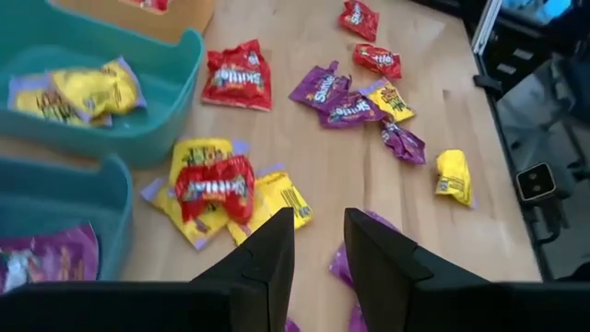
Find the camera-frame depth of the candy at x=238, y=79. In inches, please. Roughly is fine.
14
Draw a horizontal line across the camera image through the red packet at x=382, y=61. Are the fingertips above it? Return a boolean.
False
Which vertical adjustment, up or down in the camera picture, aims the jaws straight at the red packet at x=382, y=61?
up
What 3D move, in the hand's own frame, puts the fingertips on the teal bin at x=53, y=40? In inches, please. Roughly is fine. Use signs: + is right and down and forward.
-11, -3, 10
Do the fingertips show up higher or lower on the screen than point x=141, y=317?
Higher
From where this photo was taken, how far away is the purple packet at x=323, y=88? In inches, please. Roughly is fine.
16
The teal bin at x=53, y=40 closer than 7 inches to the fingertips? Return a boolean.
False
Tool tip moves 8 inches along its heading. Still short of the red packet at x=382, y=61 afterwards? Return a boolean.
True
